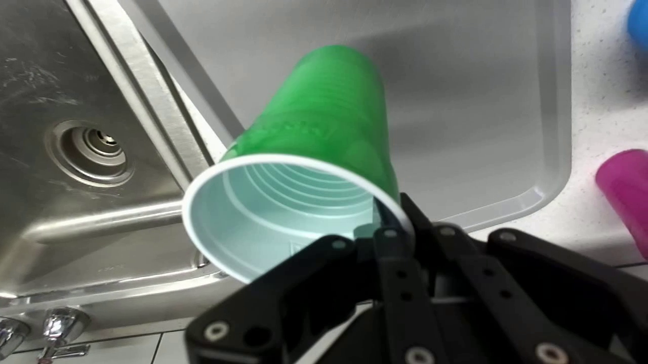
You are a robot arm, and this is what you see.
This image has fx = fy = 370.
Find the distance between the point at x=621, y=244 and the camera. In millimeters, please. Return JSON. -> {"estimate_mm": 486}
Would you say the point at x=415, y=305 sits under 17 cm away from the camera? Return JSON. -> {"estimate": true}
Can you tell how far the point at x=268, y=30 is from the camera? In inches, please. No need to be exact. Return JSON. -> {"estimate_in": 12}
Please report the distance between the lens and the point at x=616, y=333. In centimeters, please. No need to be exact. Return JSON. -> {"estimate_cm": 9}
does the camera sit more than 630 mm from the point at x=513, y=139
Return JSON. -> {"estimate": false}
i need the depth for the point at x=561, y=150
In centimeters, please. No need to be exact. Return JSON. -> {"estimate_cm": 37}
